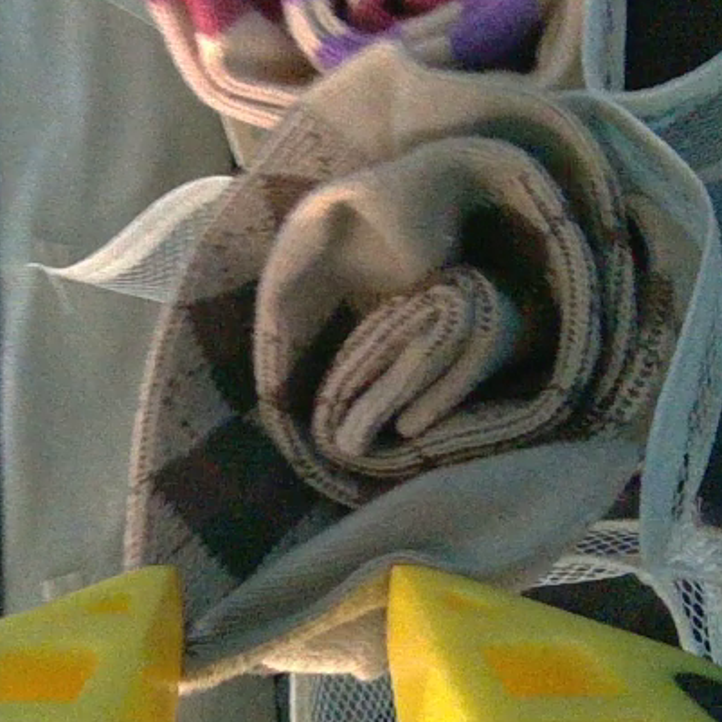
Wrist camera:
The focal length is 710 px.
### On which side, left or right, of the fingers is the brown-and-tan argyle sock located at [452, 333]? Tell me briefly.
From what I can see, right.

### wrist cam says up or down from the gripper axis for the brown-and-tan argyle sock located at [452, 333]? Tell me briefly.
That's a move up.

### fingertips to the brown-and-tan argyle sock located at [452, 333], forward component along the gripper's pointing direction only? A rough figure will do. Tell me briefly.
The brown-and-tan argyle sock located at [452, 333] is 0.03 meters ahead.

